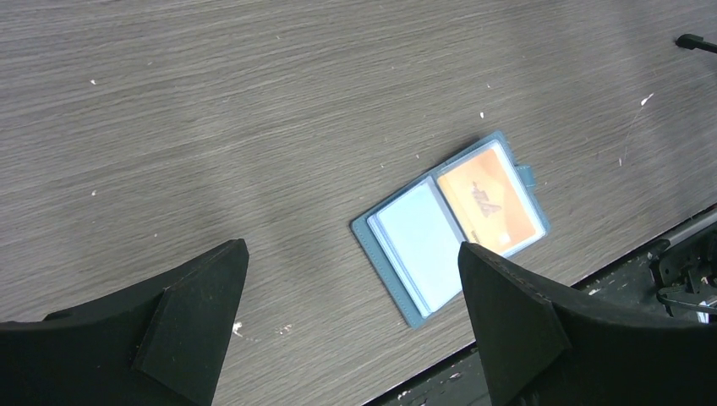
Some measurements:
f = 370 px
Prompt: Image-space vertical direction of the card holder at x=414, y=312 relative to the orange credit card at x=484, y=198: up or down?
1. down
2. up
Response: 1

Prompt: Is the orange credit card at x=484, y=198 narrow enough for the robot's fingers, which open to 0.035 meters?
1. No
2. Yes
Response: 1

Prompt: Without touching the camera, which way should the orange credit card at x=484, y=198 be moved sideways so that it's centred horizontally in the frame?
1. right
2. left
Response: 2

